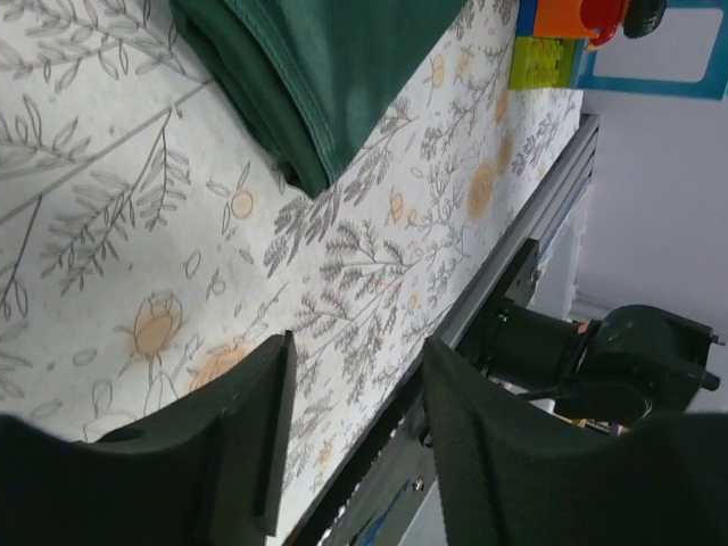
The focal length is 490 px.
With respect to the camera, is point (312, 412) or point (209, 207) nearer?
point (209, 207)

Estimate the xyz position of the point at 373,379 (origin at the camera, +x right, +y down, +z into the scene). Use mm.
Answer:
(5, 60, 274)

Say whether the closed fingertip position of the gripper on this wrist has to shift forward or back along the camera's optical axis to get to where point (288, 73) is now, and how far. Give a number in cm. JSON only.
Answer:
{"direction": "back", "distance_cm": 1.9}

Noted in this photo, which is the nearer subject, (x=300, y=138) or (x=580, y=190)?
(x=300, y=138)

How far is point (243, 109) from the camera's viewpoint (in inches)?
5.68

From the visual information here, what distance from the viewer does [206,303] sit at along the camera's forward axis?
160mm

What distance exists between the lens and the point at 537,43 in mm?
310

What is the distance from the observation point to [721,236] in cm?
57.4

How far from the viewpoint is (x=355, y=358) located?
250mm

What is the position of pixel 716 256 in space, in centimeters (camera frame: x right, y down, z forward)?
(42.9, -2.0, 59.1)

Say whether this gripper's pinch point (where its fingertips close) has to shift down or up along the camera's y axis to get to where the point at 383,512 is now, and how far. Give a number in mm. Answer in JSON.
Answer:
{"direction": "down", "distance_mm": 145}

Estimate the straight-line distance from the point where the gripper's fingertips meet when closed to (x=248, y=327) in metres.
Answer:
0.050

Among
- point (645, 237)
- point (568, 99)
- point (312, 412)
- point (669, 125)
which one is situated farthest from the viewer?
point (645, 237)

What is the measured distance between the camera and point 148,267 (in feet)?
0.454

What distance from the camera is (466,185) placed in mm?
307

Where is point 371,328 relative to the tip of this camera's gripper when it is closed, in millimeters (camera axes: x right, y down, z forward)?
(6, 8, 106)

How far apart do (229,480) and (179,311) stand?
0.269ft

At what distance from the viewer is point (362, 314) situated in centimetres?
24.4

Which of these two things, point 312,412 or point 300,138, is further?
point 312,412

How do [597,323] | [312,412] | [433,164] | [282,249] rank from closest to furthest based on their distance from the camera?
1. [282,249]
2. [312,412]
3. [433,164]
4. [597,323]

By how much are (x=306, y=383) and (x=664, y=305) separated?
2.042 feet

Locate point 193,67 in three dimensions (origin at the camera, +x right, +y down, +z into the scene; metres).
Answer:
(-0.047, -0.056, 0.133)

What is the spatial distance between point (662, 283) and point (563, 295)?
0.131 metres

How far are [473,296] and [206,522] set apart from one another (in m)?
0.324

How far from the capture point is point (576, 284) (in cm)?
71.3

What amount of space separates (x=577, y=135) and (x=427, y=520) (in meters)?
0.414

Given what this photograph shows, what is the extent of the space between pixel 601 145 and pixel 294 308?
522 mm
